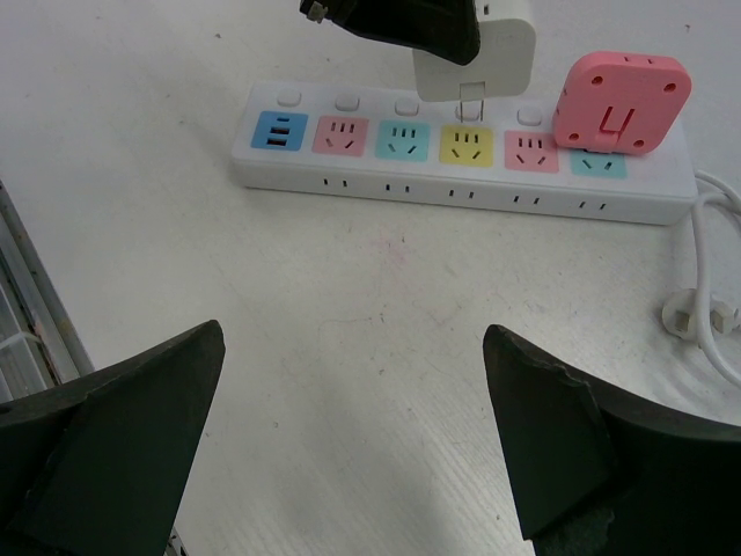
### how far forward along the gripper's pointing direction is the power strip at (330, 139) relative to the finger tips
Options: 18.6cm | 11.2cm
18.6cm

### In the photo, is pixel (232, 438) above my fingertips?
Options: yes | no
no

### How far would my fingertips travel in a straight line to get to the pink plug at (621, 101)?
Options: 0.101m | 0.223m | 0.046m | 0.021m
0.223m

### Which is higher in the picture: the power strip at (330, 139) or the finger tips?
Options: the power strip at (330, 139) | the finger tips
the power strip at (330, 139)

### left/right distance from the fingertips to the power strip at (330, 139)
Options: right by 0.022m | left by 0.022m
left by 0.022m

